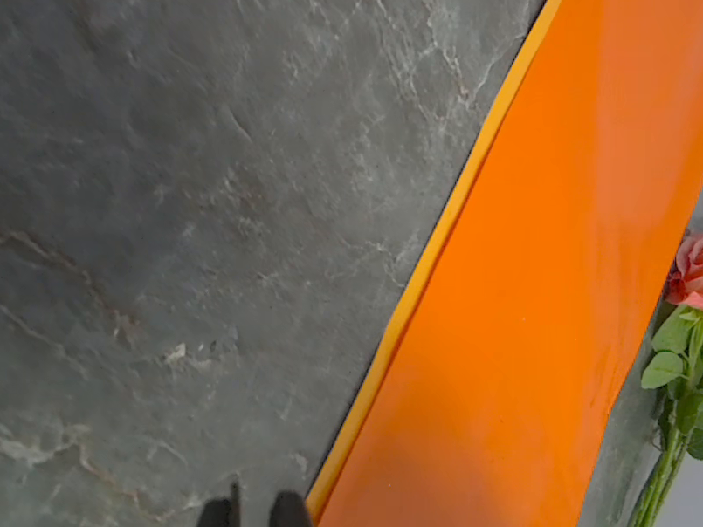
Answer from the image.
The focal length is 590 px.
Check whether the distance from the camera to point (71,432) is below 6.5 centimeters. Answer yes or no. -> no
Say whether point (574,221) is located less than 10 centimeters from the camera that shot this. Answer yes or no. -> no
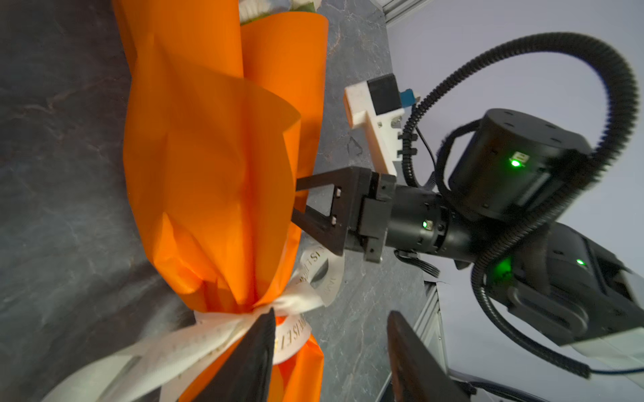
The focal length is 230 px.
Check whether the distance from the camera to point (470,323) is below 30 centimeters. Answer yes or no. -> no
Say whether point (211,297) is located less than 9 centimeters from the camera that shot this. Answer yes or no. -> no
